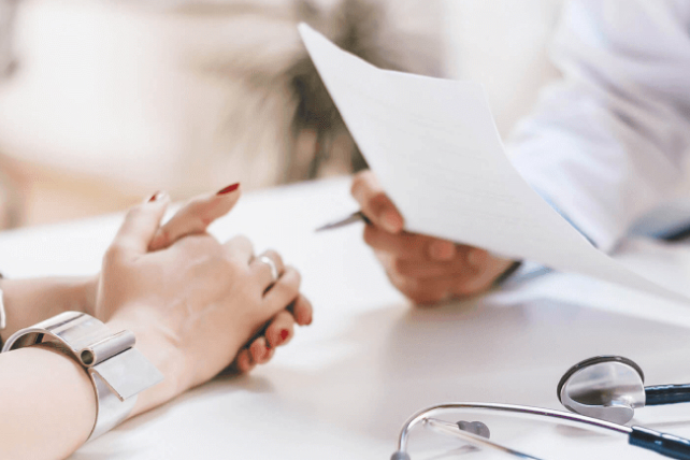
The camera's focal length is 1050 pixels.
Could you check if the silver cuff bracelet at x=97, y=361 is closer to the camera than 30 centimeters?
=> No.
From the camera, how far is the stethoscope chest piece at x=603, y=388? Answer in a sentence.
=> The camera is 54.1 centimeters from the stethoscope chest piece at x=603, y=388.
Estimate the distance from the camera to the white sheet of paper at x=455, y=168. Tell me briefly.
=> Looks like 61.4 centimeters.
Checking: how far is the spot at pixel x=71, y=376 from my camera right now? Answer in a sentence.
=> The depth is 52.4 centimeters.
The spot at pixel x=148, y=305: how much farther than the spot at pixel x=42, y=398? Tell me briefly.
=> By about 10.8 centimeters.
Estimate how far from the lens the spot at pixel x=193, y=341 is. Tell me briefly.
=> 60.9 centimeters.
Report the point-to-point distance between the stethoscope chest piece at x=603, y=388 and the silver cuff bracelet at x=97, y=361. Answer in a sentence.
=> It's about 25.8 centimeters.
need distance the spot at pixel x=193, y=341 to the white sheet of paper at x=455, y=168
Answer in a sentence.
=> That's roughly 18.2 centimeters.
